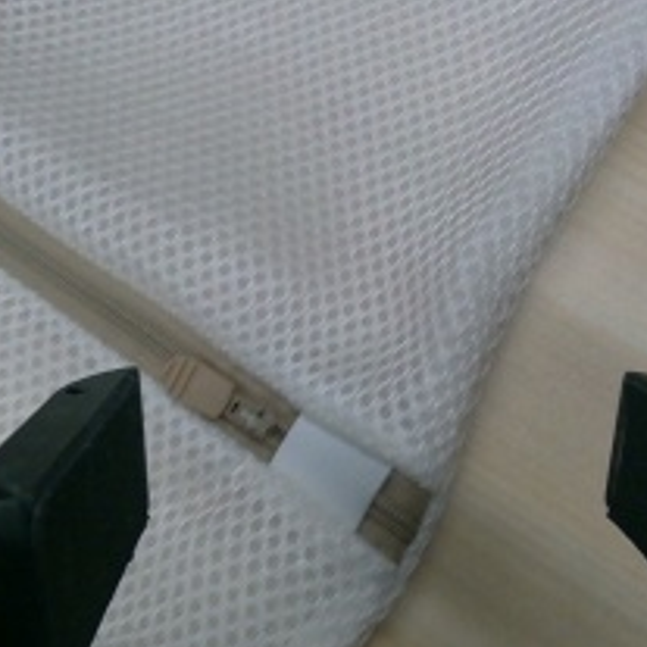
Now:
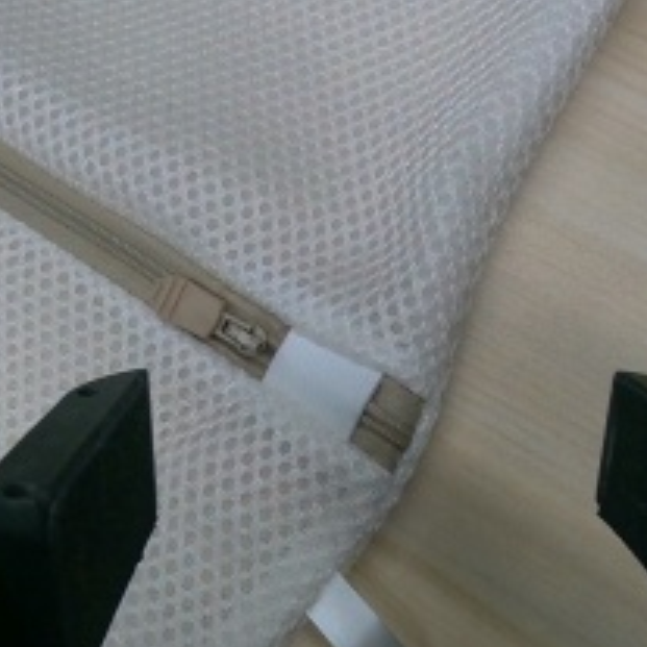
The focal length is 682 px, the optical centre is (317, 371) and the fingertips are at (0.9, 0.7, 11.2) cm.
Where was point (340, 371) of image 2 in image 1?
[349, 462]
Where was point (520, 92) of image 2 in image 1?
[535, 191]
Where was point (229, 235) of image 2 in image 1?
[242, 318]
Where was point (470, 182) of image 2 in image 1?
[484, 279]
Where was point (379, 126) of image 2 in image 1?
[394, 212]
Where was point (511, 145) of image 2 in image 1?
[524, 243]
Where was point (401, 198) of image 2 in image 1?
[414, 288]
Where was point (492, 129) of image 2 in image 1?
[507, 227]
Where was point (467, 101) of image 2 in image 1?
[483, 195]
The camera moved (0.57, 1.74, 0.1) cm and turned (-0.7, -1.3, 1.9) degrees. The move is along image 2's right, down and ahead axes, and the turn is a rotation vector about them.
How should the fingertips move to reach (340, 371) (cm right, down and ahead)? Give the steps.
In image 1: (349, 462)
Lens distortion: small
With the camera's turn undone = (349, 462) rotated by (0.7, 1.3, -1.9) degrees = (367, 452)
Disparity in y = 452 - 371 = 81 px
Pixels from centre = 452 - 371 = 81 px
Depth = (focal length * move down - pixels from centre * move ahead) / disparity = (682 * 1.74 - 81 * 0.1) / 81 = (1186.68 - 8.1) / 81 = 1178.58 / 81 = 14.6 cm
Right of the camera = (x - centre x) * depth / focal length = (340 - 317) * 14.6 / 682 = 0.5 cm
Down from the camera = (y - centre y) * depth / focal length = (371 - 371) * 14.6 / 682 = 0.0 cm
Offset = (right, down, depth) - fingertips = (0.5, 0.0, 14.6) - (0.9, 0.7, 11.2) = (-0.4, -0.7, 3.4) cm
Would closing now pinch that exact spot? no
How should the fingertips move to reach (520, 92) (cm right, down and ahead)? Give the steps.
In image 1: (535, 191)
Lens distortion: small
With the camera's turn undone = (535, 191) rotated by (0.7, 1.3, -1.9) degrees = (547, 173)
Disparity in y = 173 - 92 = 81 px
Pixels from centre = 173 - 371 = -198 px
Depth = (focal length * move down - pixels from centre * move ahead) / disparity = (682 * 1.74 - (-198) * 0.1) / 81 = (1186.68 - (-19.8)) / 81 = 1206.48 / 81 = 14.9 cm
Right of the camera = (x - centre x) * depth / focal length = (520 - 317) * 14.9 / 682 = 4.4 cm
Down from the camera = (y - centre y) * depth / focal length = (92 - 371) * 14.9 / 682 = -6.1 cm
Offset = (right, down, depth) - fingertips = (4.4, -6.1, 14.9) - (0.9, 0.7, 11.2) = (3.5, -6.8, 3.7) cm
Would closing now pinch that exact spot? no
